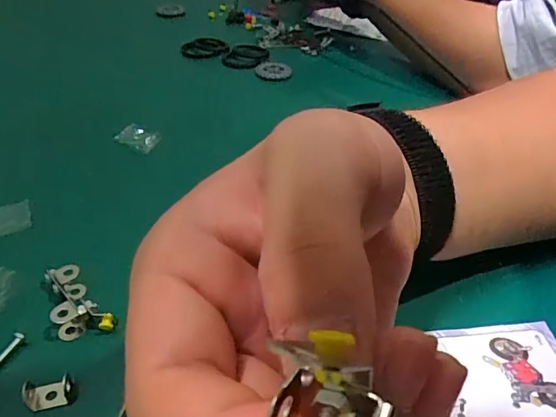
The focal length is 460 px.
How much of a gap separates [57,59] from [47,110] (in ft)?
0.228

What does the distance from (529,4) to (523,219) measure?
0.210m

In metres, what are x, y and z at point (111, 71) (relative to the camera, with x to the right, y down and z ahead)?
(-0.232, -0.192, 0.655)

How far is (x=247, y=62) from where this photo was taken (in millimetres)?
446

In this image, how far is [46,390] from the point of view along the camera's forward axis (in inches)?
7.54

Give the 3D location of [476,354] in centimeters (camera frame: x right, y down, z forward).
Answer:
(9.2, 6.8, 20.6)

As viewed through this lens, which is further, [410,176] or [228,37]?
[228,37]

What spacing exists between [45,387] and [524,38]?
1.223 ft

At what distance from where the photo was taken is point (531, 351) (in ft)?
0.678

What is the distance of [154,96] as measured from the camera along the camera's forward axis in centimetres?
67.8

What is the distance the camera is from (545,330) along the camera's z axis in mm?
216

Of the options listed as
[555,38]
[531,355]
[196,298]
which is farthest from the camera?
[555,38]

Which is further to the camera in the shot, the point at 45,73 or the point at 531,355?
the point at 45,73

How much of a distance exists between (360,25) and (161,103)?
0.317m

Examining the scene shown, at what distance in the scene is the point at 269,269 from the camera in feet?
0.305

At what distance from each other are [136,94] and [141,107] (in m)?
0.023

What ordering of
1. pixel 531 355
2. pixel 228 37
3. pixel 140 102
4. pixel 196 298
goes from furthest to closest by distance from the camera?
1. pixel 140 102
2. pixel 228 37
3. pixel 531 355
4. pixel 196 298

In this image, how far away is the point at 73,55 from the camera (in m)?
0.639

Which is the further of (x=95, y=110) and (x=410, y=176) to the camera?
(x=95, y=110)

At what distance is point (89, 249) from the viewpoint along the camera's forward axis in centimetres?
70.0

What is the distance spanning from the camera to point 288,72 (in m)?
0.426

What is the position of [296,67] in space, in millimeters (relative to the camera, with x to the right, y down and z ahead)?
(19, -135, 438)

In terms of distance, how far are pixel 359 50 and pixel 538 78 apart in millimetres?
240
